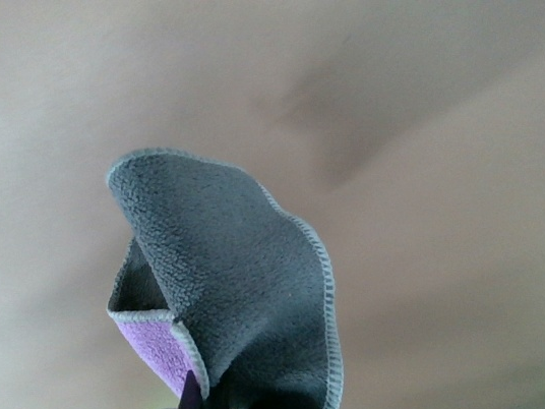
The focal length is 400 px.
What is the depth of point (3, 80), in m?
0.346
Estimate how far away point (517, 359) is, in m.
0.510
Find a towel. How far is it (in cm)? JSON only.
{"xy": [223, 295], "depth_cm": 14.1}
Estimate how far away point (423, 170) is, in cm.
36.1
